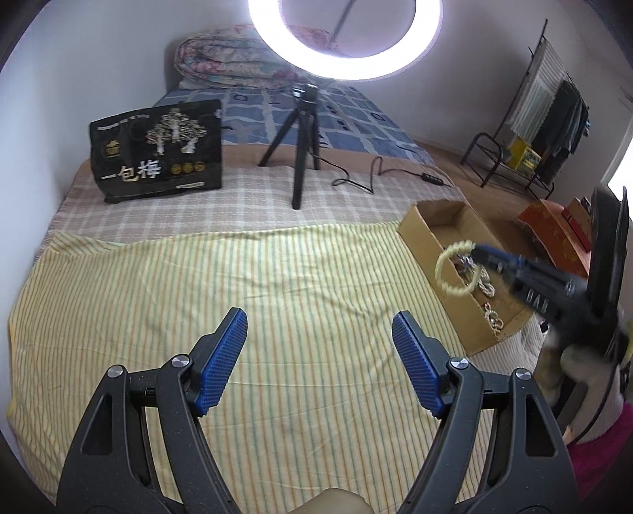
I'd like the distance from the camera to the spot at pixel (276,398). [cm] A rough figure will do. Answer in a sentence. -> The spot at pixel (276,398) appears at a camera distance of 21 centimetres.
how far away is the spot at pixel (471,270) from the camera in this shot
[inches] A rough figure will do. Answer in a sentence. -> The spot at pixel (471,270) is at a depth of 15 inches.
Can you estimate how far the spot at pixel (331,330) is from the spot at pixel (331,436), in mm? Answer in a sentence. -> The actual distance between the spot at pixel (331,436) and the spot at pixel (331,330) is close to 124 millimetres.
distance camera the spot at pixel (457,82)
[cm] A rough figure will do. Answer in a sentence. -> The range from the camera to the spot at pixel (457,82) is 132 centimetres.
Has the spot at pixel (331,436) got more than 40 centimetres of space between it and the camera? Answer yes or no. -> No.
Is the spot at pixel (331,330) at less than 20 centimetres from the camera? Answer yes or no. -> No.
